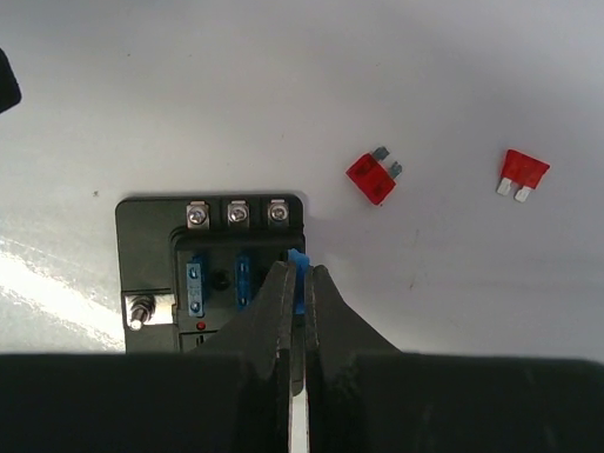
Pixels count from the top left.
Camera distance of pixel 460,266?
20.2 centimeters
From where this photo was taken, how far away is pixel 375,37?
17.7 centimeters
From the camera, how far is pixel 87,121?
16.8 centimeters
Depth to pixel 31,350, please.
18.1 centimeters
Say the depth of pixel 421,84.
18.4 centimeters
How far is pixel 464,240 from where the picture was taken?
20.0 centimeters
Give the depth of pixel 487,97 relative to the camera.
18.9 centimeters
